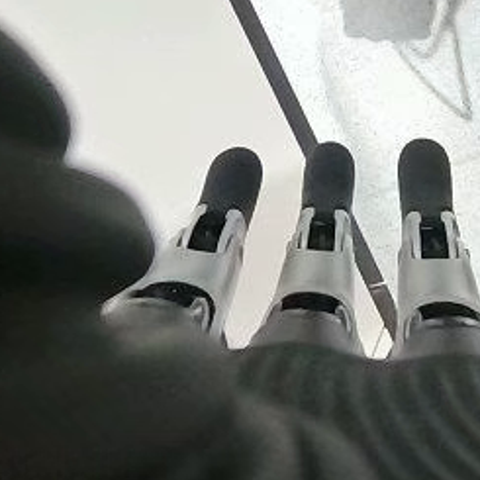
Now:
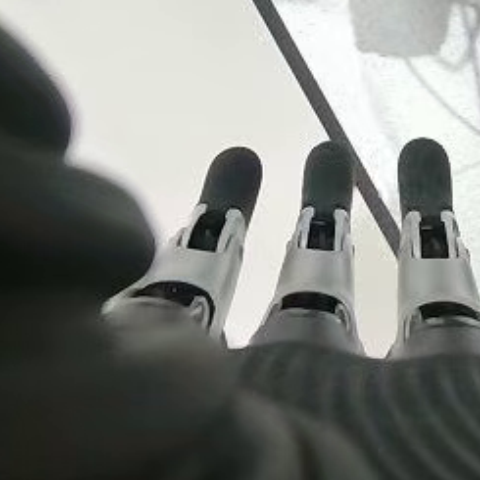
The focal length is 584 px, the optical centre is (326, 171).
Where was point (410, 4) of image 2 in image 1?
[384, 11]
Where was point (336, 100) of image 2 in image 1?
[309, 104]
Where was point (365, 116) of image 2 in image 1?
[334, 117]
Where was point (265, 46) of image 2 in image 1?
[238, 43]
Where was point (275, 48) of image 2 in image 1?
[248, 45]
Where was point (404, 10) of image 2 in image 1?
[378, 16]
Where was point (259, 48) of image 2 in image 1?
[232, 45]
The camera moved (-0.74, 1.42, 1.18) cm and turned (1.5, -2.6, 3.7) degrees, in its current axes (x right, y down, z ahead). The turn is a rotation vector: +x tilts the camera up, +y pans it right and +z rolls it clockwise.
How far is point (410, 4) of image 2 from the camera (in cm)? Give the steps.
Match in image 1: (384, 11)
Lens distortion: small
With the camera's turn undone = (384, 11) rotated by (-1.5, 2.6, -3.7) degrees = (400, 22)
Disparity in y = 22 - 4 = 18 px
Pixels from centre = 22 - 171 = -149 px
Depth = (focal length * move down - pixels from centre * move ahead) / disparity = (584 * 1.42 - (-149) * 1.18) / 18 = (829.28 - (-175.82)) / 18 = 1005.1 / 18 = 55.8 cm
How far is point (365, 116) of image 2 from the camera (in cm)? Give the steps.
Match in image 1: (334, 117)
Lens distortion: small
With the camera's turn undone = (334, 117) rotated by (-1.5, 2.6, -3.7) degrees = (357, 131)
Disparity in y = 131 - 116 = 15 px
Pixels from centre = 131 - 171 = -40 px
Depth = (focal length * move down - pixels from centre * move ahead) / disparity = (584 * 1.42 - (-40) * 1.18) / 15 = (829.28 - (-47.2)) / 15 = 876.48 / 15 = 58.4 cm
